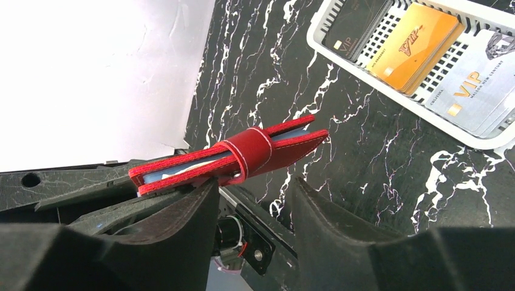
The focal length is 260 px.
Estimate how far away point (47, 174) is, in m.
0.142
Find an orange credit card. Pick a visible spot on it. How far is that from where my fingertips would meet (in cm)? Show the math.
Where the fingertips would meet: pixel (254, 181), depth ≈ 14.9 cm
Orange credit card: pixel (426, 26), depth ≈ 28.7 cm
Forward = object depth - fingertip depth = 28.7 - 14.9 = 13.8 cm
Right of the fingertips ≈ 18.8 cm
Down from the fingertips ≈ -15.3 cm
Straight-line distance = √(forward² + right² + down²) = √(13.8² + 18.8² + (-15.3)²) = 27.9 cm
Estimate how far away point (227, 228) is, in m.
0.505
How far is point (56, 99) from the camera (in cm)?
52.1
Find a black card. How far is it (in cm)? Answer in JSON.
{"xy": [358, 13], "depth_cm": 35.0}
